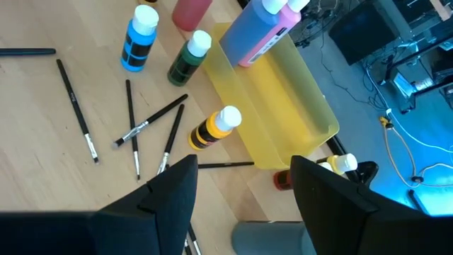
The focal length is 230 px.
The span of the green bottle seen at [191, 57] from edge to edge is 31 mm.
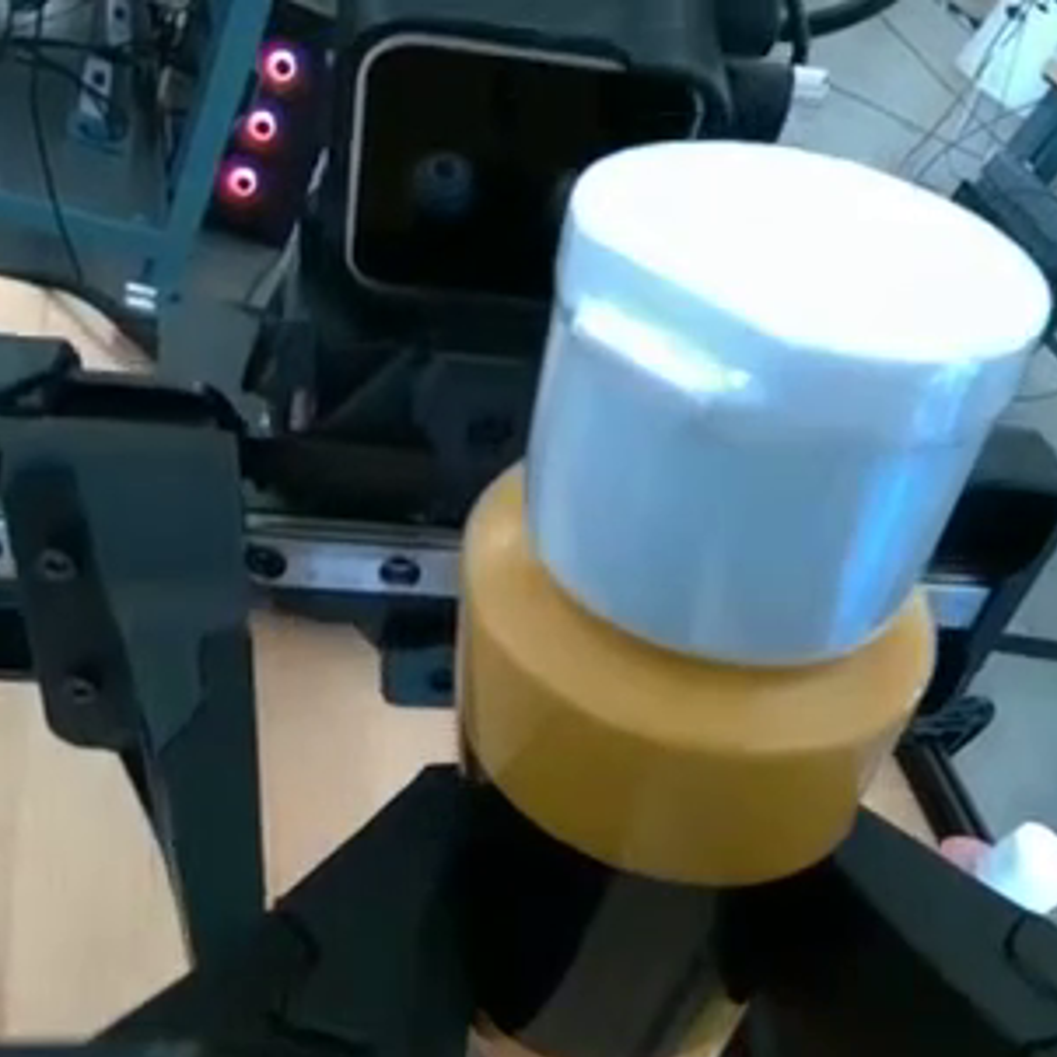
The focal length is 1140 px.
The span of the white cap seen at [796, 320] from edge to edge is 25 mm.
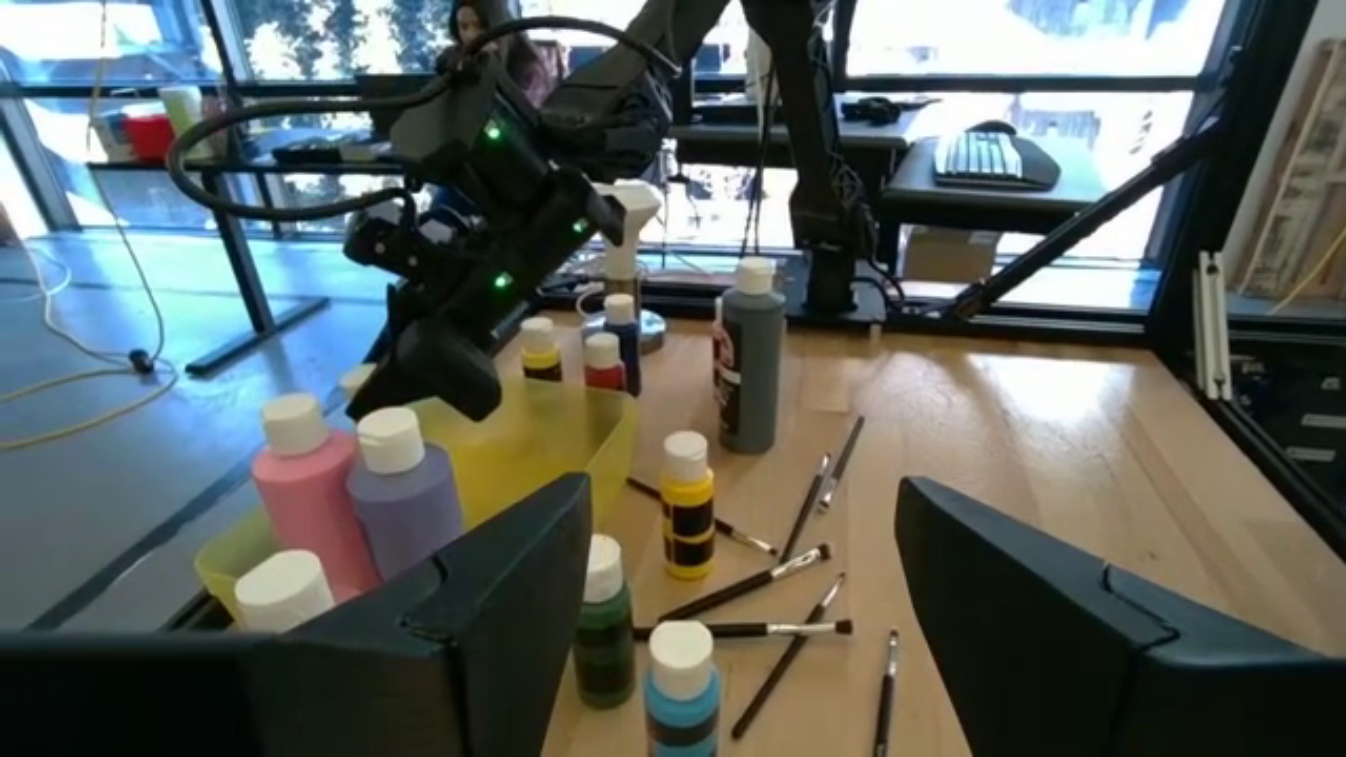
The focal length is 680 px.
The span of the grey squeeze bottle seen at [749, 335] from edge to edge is 49 mm.
